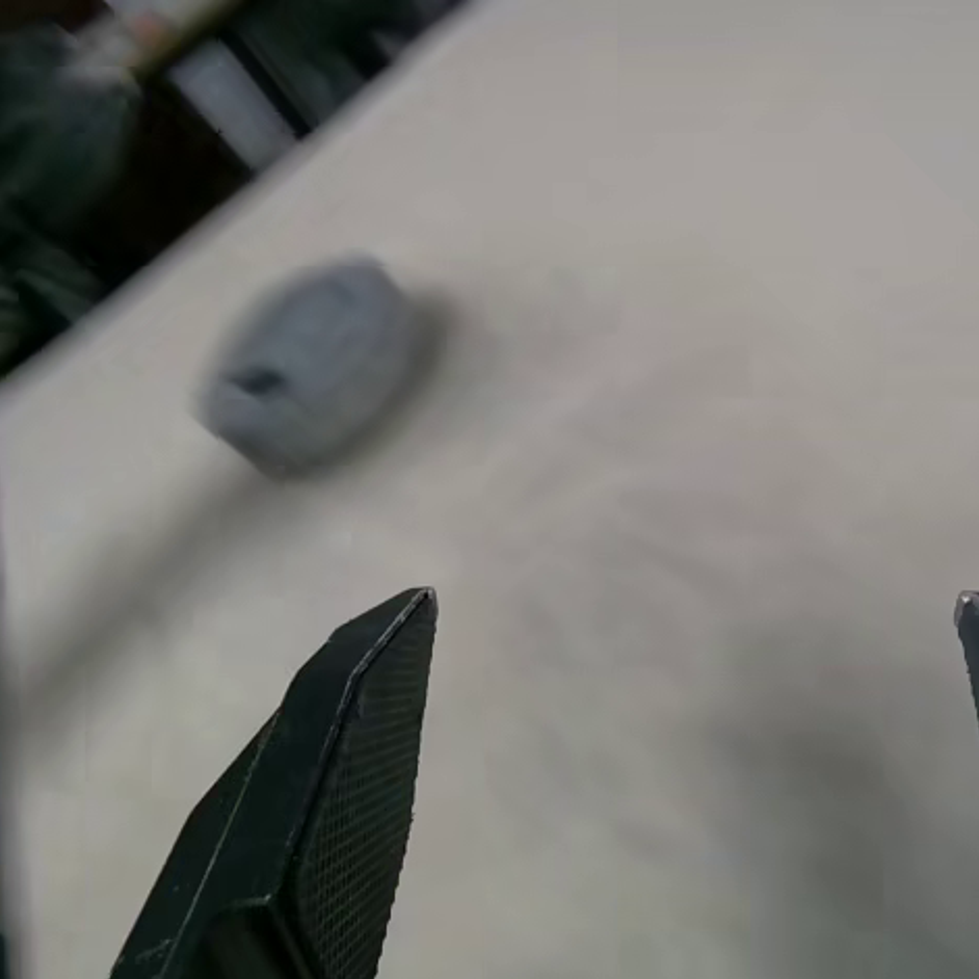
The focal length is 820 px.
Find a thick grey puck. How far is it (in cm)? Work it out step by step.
Position in the image: (312, 364)
Endpoints: (231, 444), (398, 288)
Size in pixels = sqrt((398 - 231)**2 + (444 - 288)**2) = 229 px
Actual size ~ 8.5 cm
Distance from the camera = focal length * actual size / size in pixels = 820 * 8.5 / 229 = 30.4 cm
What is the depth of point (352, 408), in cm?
29.6
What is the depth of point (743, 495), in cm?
19.0
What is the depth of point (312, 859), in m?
0.07
